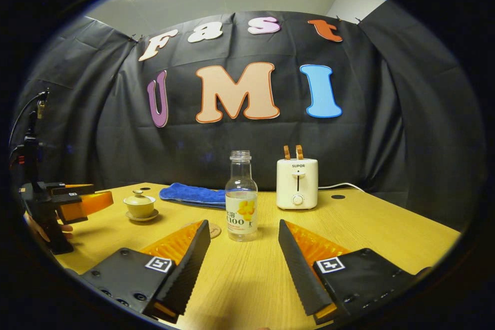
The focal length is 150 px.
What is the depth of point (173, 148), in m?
0.676
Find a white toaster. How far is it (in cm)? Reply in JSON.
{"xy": [298, 170], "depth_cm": 41.2}
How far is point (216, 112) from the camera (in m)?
0.615
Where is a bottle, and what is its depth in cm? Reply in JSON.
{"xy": [240, 185], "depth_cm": 26.6}
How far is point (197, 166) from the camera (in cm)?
67.6
